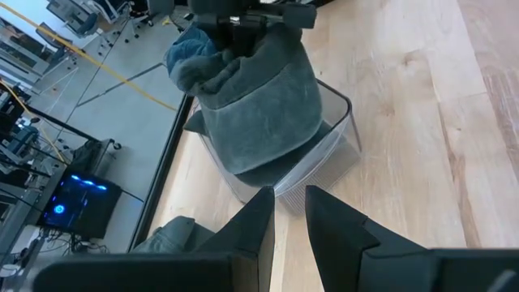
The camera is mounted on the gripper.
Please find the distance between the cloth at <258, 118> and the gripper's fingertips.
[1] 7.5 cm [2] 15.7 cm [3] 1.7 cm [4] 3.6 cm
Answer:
2
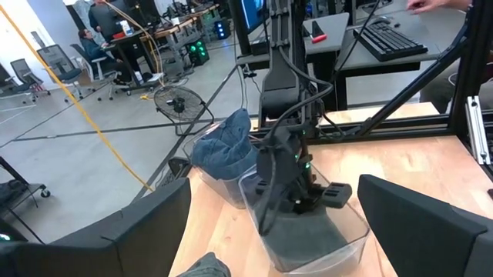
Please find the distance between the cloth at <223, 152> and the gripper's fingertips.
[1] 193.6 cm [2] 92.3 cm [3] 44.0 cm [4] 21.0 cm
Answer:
3
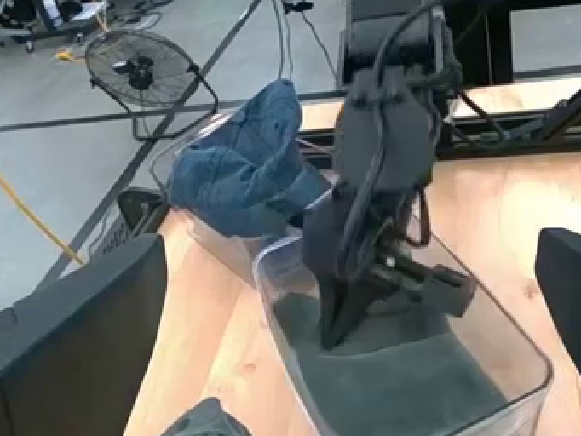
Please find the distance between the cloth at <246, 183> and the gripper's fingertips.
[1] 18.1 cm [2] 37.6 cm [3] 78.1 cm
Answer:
2
